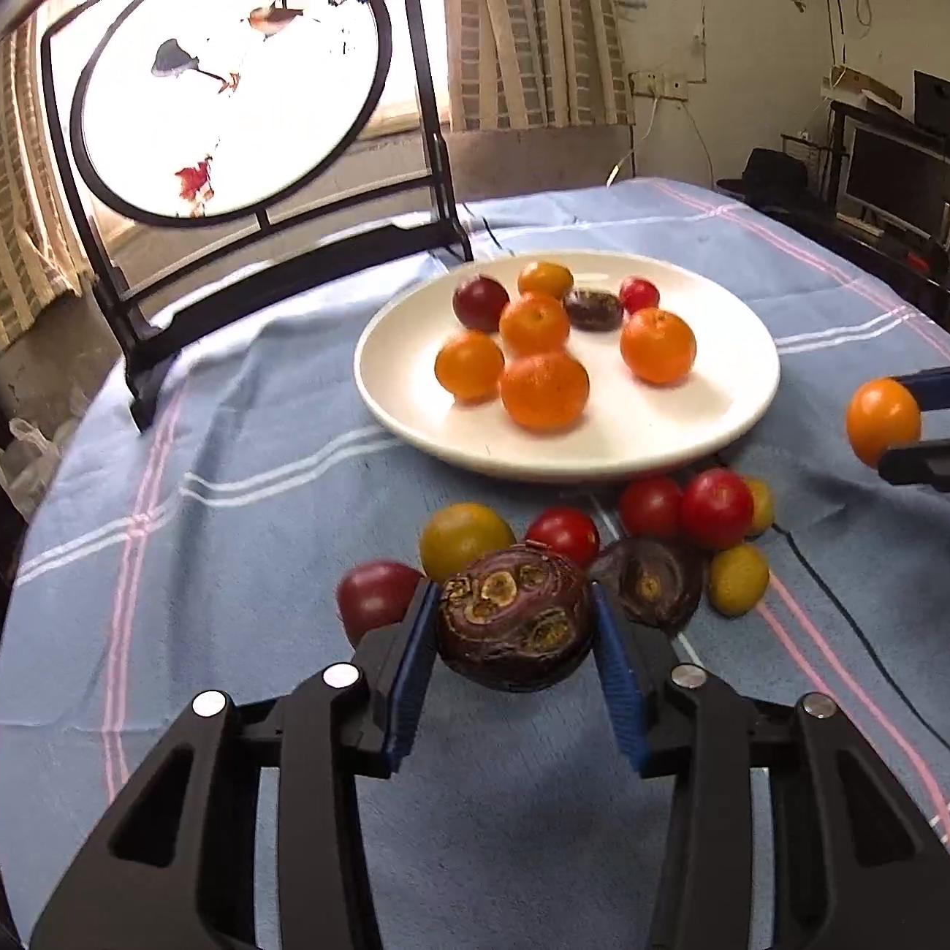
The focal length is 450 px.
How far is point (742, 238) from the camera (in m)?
0.432
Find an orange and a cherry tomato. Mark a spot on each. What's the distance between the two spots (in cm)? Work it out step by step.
Orange: pixel (659, 348), depth ≈ 23.0 cm
Cherry tomato: pixel (565, 529), depth ≈ 17.1 cm
Gap across the image ≈ 10.9 cm
Depth gap = 23.0 − 17.1 = 5.9 cm
Distance = √(gap across the image² + depth gap²) = √(10.9² + 5.9²) = 12.4 cm
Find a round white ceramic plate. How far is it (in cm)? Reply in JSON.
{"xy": [635, 427], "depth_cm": 22.9}
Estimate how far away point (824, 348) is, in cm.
28.2
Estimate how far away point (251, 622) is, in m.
0.175
